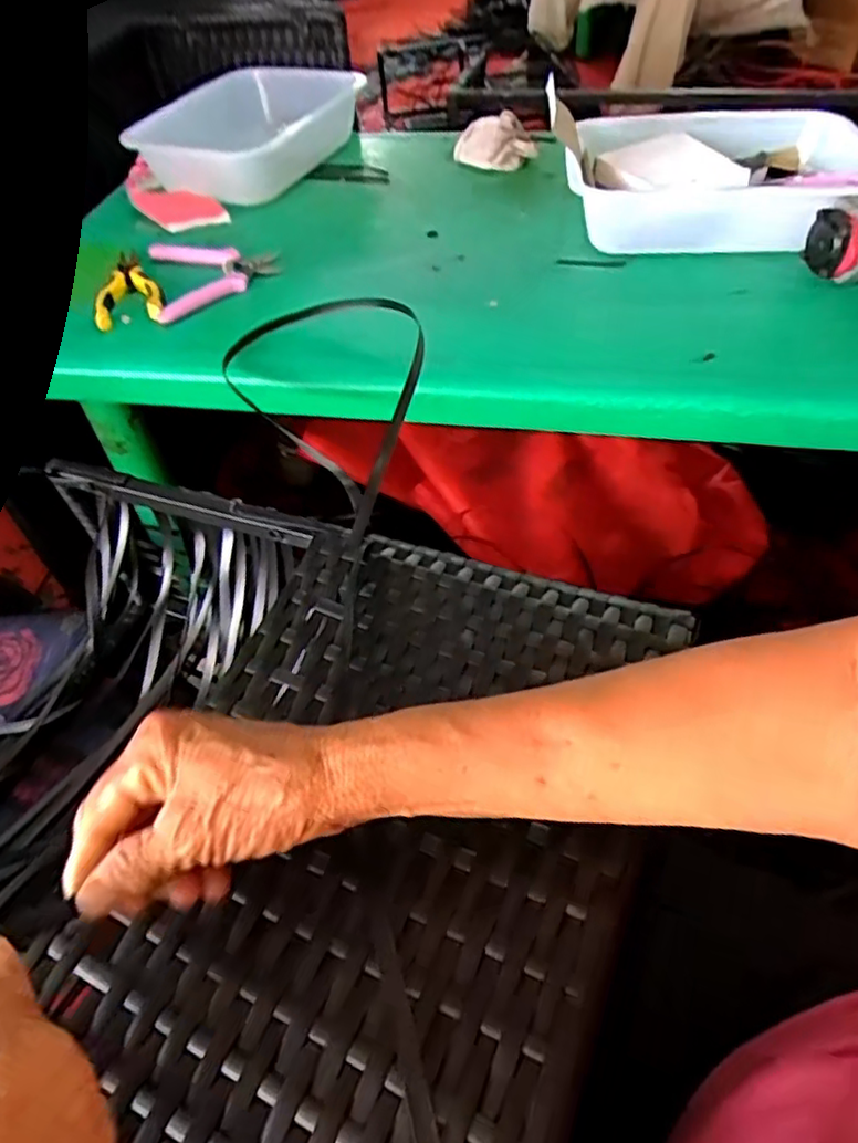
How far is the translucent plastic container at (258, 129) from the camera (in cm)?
91.6
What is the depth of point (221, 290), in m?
0.730
